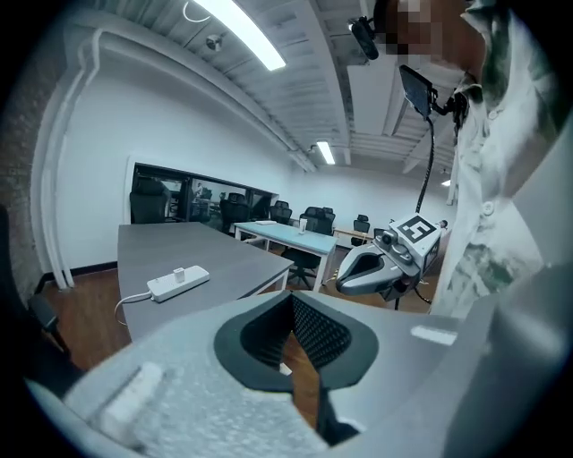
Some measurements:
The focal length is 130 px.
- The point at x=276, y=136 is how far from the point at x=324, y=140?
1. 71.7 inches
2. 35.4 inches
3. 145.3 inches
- 2.
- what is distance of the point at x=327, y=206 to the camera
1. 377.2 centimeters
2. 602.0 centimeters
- 1.
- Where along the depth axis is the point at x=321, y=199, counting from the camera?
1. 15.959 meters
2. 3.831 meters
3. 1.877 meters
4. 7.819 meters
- 2.
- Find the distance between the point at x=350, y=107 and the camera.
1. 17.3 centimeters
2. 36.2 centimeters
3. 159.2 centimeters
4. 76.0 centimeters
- 3.
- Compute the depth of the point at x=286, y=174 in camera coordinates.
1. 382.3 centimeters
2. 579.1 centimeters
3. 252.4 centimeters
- 1.
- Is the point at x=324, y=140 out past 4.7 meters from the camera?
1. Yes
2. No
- 2.
